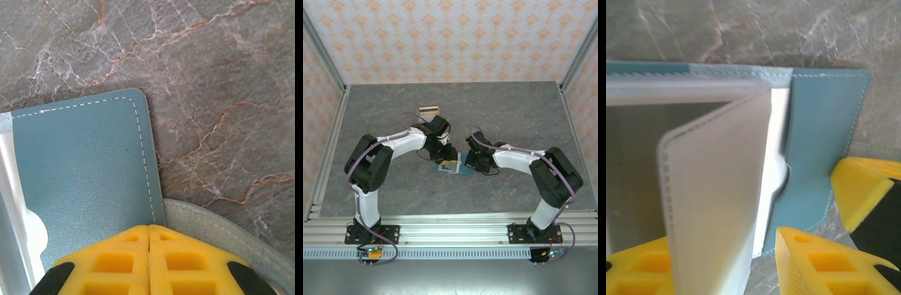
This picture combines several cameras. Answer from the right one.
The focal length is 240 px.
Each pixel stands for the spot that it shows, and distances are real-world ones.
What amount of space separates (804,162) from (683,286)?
9.2cm

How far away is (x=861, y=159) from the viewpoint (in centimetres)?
14.5

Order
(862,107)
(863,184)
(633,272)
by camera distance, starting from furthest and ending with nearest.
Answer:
(862,107) → (863,184) → (633,272)

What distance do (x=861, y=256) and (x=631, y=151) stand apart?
7.6 cm

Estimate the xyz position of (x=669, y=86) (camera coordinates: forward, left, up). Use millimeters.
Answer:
(75, 27, 19)

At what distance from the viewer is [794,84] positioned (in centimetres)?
10.6

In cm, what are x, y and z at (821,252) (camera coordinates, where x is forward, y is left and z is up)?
(7.2, -2.0, -3.1)

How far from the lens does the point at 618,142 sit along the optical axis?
0.236ft

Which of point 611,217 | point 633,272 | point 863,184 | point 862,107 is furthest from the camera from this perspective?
point 862,107

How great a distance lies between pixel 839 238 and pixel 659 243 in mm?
176

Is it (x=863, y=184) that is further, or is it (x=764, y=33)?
(x=863, y=184)

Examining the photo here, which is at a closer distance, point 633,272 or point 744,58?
point 633,272

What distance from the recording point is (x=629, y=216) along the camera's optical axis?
0.280 feet

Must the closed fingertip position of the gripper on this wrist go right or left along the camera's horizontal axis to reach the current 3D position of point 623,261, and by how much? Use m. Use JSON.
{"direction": "left", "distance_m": 0.030}

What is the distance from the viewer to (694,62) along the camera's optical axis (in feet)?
0.269

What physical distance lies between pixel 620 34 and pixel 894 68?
0.481ft

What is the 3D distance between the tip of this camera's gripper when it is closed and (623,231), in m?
0.044

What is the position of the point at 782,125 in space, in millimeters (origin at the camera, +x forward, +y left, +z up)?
(113, -13, 10)

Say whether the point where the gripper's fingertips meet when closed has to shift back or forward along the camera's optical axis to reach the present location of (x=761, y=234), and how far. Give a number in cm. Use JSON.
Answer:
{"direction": "forward", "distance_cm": 4.9}

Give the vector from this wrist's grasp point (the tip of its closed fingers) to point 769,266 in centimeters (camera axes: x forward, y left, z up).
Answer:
(7.3, -1.5, -4.7)

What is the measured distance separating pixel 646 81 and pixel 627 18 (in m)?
0.018

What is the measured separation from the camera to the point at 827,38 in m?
0.110

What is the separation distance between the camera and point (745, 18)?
0.280 ft

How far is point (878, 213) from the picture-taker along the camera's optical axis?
0.116 meters

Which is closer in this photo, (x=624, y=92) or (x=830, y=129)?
(x=624, y=92)

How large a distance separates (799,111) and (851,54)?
0.041 m

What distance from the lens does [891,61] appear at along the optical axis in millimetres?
144
